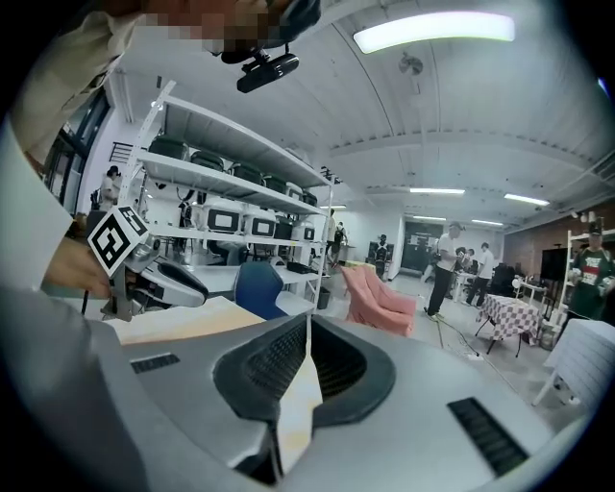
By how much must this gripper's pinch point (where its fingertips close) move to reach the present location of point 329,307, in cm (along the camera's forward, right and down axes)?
(221.0, 32.8, 101.7)

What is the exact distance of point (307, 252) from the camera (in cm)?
238.9

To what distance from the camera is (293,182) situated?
196.7 cm

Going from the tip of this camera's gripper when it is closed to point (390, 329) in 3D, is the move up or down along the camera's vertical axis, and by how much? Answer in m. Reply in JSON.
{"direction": "down", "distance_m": 0.593}

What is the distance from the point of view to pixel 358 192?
3992 mm

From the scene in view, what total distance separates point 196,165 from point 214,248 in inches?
76.18

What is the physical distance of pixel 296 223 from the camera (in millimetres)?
1706

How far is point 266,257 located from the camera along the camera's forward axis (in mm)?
2322

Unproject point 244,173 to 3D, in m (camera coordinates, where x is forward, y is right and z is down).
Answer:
(1.138, -0.578, -0.629)

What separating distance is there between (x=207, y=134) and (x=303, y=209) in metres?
1.273

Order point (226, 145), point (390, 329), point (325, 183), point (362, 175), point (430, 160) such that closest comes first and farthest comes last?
point (390, 329) < point (226, 145) < point (325, 183) < point (430, 160) < point (362, 175)

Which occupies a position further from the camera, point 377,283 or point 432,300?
point 432,300

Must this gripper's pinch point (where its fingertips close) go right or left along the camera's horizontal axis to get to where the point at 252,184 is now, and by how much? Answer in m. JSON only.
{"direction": "left", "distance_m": 0.453}

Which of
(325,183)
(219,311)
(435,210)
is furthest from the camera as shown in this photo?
(435,210)

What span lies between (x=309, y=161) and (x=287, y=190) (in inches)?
44.92

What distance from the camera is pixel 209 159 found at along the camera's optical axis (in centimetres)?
97.6

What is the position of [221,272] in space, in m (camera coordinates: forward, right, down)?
(1.287, -0.876, 0.275)

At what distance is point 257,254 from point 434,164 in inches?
148.52

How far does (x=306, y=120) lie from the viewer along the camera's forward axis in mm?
1888

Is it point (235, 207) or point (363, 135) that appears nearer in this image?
point (235, 207)

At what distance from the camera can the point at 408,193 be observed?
343.9cm

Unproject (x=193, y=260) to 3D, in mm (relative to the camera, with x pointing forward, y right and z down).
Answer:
(2933, -2812, 392)

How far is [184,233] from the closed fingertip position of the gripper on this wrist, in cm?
102.5

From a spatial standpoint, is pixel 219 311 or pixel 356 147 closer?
pixel 219 311

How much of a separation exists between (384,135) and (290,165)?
1765mm

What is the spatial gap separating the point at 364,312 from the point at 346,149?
2674mm

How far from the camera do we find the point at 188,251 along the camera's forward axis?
11.698ft
